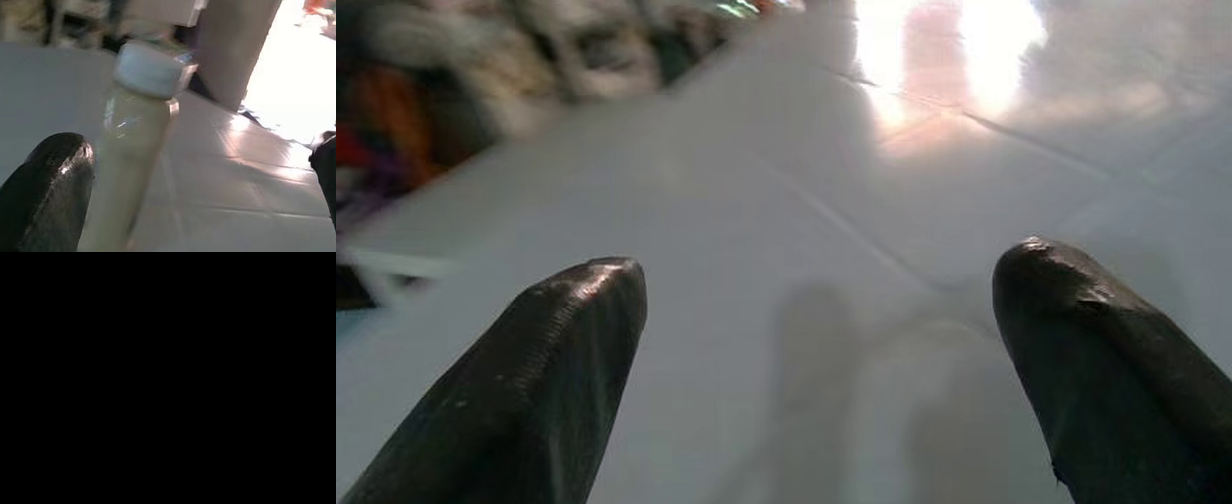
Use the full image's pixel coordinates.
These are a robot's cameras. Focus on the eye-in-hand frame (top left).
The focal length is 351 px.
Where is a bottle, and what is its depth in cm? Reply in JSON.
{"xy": [132, 149], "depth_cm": 20.2}
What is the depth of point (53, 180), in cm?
7.2
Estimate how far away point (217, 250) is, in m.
0.295
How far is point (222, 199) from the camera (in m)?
0.378
